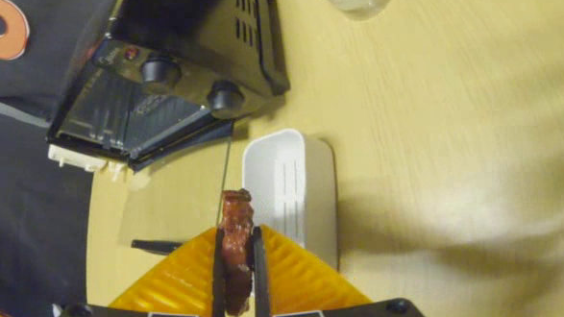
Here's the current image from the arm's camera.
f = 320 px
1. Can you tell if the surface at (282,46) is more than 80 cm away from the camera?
no
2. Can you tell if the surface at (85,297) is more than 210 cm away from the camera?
no
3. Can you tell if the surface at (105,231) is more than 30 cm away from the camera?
yes
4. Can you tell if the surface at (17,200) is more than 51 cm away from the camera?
yes
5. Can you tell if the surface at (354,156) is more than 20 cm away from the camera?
yes
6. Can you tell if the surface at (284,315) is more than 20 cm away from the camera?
no
